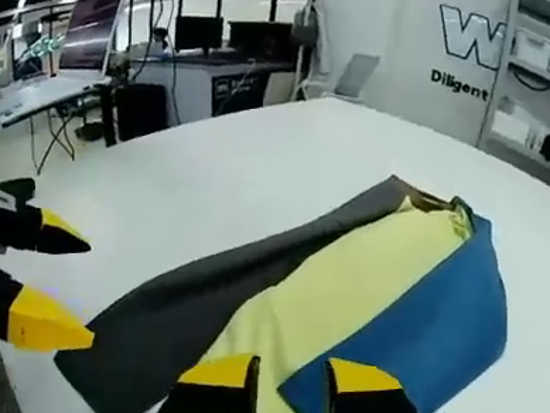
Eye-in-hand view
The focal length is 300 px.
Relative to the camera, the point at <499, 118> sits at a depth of 1.463m.
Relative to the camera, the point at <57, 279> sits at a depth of 0.240m.
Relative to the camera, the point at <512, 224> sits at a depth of 0.429m.
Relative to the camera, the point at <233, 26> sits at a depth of 3.309m.
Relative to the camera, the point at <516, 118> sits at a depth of 1.395m.
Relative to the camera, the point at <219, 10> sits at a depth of 3.657m.
